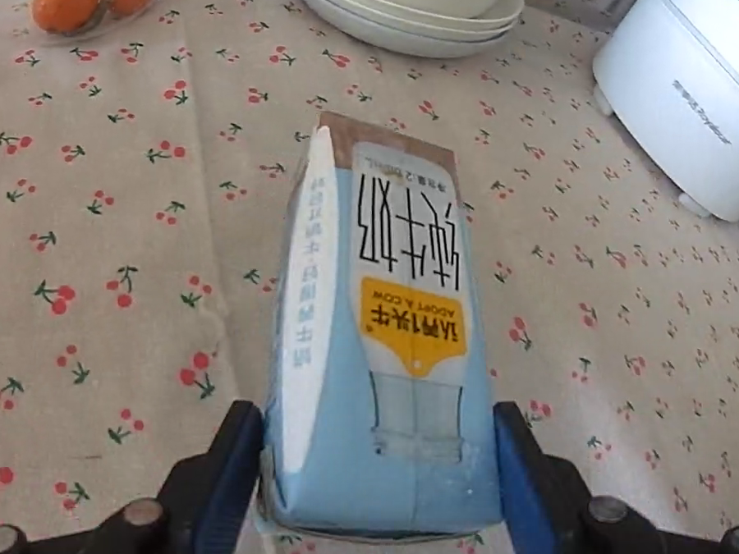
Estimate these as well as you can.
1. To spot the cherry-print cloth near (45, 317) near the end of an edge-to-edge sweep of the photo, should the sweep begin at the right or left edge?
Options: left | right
right
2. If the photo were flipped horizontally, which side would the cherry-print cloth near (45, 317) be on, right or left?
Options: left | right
right
